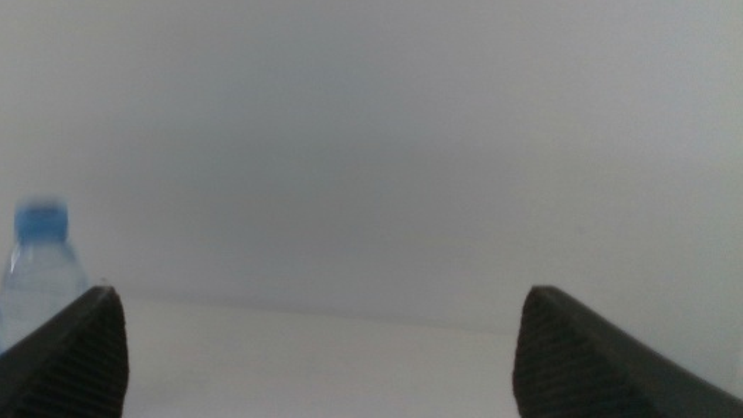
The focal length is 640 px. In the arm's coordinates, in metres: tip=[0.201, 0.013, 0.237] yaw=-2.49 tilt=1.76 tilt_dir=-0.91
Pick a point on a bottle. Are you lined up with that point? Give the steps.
Bottle: at (44, 277)
Spot straight below the gripper: below the picture
Error right in the picture ≈ -0.159 m
Error up in the picture ≈ 0.273 m
Picture right, in the arm's axes = (cos(yaw), sin(yaw)) = (cos(-2.49), sin(-2.49)) = (-0.795, -0.606)
Picture up, in the arm's axes = (-sin(yaw), cos(yaw)) = (0.606, -0.795)
Move = error right × picture right + error up × picture up = -0.159 × (-0.795, -0.606) + 0.273 × (0.606, -0.795) = (0.292, -0.121) m
Target = tip + move = (0.201, 0.013) + (0.292, -0.121) = (0.493, -0.108) m
Distance to move = √(0.292² + (-0.121)²) = 0.316 m
Lined up (within 0.02 m)? 0.316 ≥ 0.02, so no
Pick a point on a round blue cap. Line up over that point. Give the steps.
Round blue cap: at (41, 214)
Spot straight below the gripper: below the picture
Error right in the picture ≈ -0.163 m
Error up in the picture ≈ 0.280 m
Picture right, in the arm's axes = (cos(yaw), sin(yaw)) = (cos(-2.49), sin(-2.49)) = (-0.795, -0.606)
Picture up, in the arm's axes = (-sin(yaw), cos(yaw)) = (0.606, -0.795)
Move = error right × picture right + error up × picture up = -0.163 × (-0.795, -0.606) + 0.280 × (0.606, -0.795) = (0.299, -0.124) m
Target = tip + move = (0.201, 0.013) + (0.299, -0.124) = (0.500, -0.111) m
Distance to move = √(0.299² + (-0.124)²) = 0.324 m
Lined up to begin with (within 0.02 m)? 0.324 ≥ 0.02, so no
